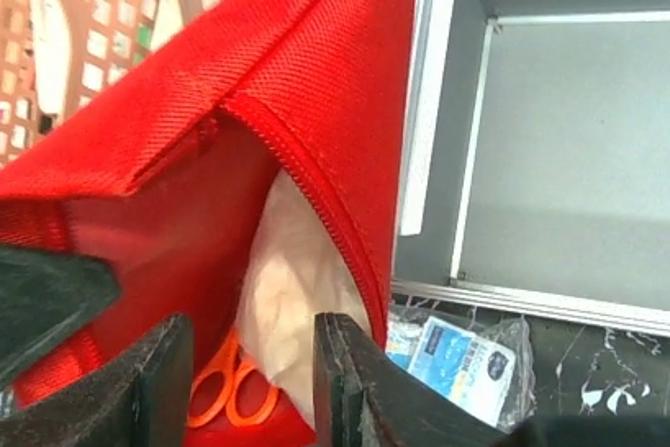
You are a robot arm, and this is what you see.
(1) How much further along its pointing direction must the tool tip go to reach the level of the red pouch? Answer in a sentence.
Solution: Along where the gripper points, the separation between its tips and the red pouch is 32 millimeters.
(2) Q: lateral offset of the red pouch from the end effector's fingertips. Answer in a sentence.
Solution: Measured left/right from the fingertips, the red pouch sits 9 millimeters right.
